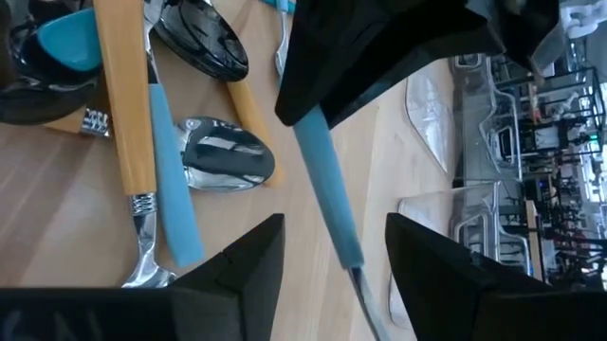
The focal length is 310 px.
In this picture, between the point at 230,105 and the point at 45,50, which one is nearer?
the point at 45,50

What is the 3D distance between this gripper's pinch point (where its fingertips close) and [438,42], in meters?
0.076

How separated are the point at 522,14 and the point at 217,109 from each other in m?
0.150

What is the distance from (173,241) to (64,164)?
0.174 ft

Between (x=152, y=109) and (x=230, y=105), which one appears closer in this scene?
(x=152, y=109)

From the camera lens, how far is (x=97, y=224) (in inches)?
5.05

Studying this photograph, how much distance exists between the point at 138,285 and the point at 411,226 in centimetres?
11.6

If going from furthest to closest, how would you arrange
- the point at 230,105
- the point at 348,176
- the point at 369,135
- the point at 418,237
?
the point at 369,135 > the point at 348,176 > the point at 230,105 > the point at 418,237

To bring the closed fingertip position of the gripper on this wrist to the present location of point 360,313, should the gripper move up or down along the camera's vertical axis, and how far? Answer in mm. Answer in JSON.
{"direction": "down", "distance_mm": 112}

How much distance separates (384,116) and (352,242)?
28.4 cm

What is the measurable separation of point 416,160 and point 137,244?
37.8 centimetres

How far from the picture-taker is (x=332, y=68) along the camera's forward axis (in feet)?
0.344

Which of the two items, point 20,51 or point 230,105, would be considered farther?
point 230,105

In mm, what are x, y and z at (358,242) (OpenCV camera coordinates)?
(19, 25, 108)

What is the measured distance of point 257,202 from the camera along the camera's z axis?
0.199 meters

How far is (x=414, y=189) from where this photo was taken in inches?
16.51

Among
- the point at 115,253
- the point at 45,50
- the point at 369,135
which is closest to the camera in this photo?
the point at 45,50

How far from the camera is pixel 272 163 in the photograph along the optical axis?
0.183 metres

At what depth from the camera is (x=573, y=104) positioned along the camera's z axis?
4490 millimetres

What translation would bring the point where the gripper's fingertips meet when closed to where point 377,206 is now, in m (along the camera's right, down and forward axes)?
(0.068, 0.019, 0.221)

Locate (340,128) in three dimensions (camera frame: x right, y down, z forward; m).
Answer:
(0.033, -0.040, 0.285)

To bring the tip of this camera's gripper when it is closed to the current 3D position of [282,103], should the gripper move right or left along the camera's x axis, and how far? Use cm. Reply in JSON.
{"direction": "left", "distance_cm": 1.9}

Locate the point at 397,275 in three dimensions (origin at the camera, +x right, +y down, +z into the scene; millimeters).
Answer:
(29, 32, 95)

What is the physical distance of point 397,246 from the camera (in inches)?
3.72

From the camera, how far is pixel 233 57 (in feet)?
0.529

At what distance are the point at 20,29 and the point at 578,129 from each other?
5.959 metres

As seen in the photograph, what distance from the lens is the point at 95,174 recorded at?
0.424 ft
